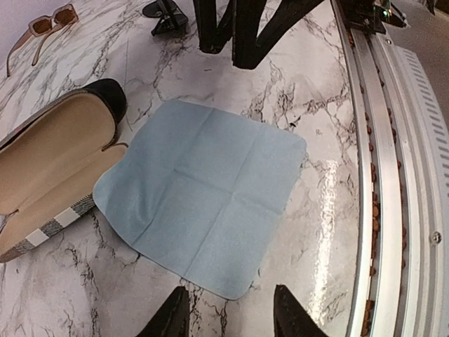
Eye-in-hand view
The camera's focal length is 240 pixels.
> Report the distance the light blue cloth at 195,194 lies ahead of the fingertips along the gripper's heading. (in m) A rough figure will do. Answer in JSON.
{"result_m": 0.09}
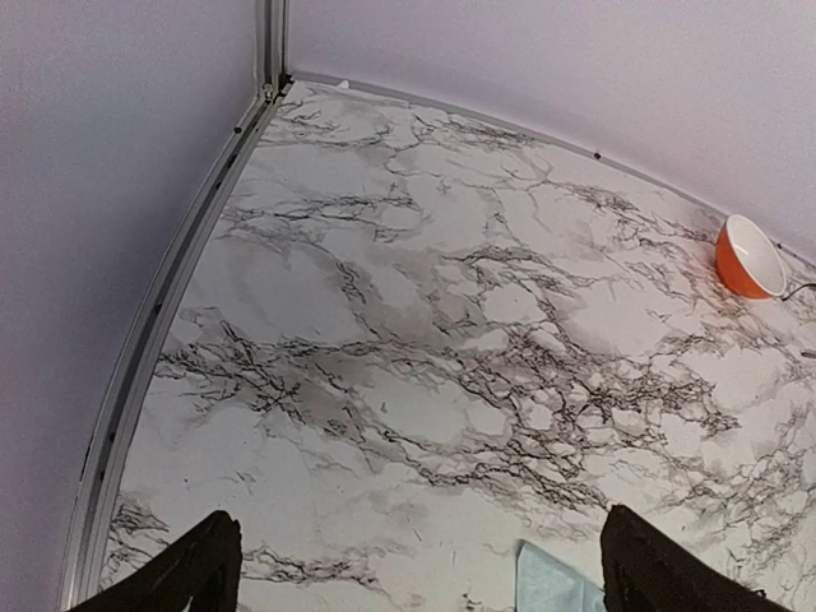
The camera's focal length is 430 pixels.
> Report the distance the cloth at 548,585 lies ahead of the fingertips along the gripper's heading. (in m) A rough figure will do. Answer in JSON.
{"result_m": 0.09}
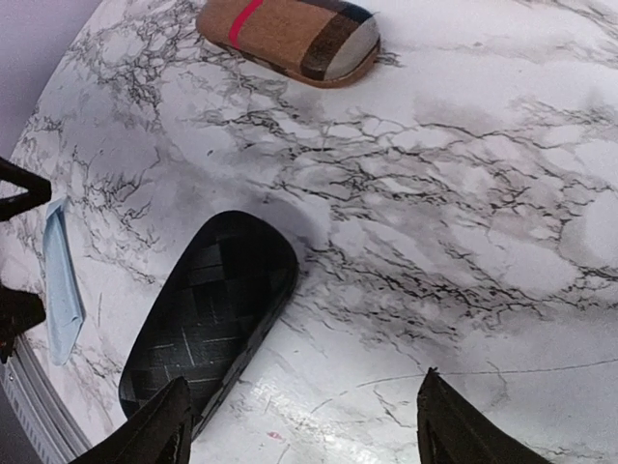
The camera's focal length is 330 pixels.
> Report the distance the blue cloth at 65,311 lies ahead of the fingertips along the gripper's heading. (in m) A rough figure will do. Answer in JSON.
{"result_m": 0.13}
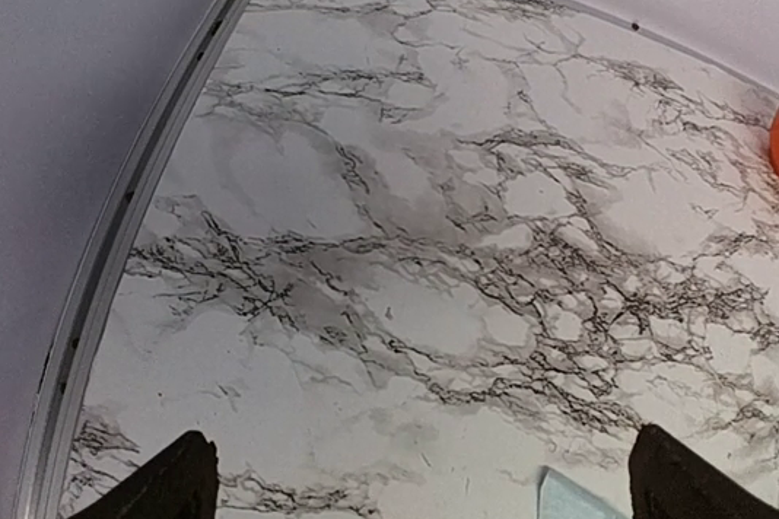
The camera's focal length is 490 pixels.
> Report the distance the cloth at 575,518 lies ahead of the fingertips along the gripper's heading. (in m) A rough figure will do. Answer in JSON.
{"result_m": 0.09}
